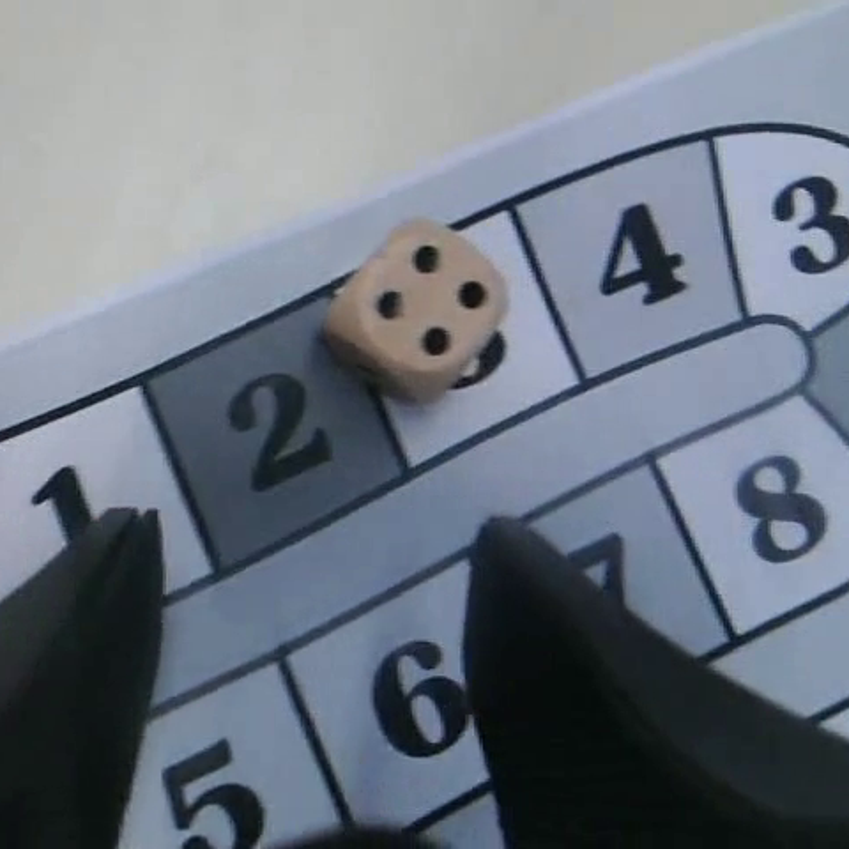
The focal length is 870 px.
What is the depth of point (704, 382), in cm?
19.8
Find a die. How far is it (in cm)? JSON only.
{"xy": [423, 305], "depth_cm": 16.6}
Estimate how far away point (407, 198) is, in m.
0.20
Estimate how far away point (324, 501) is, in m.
0.19
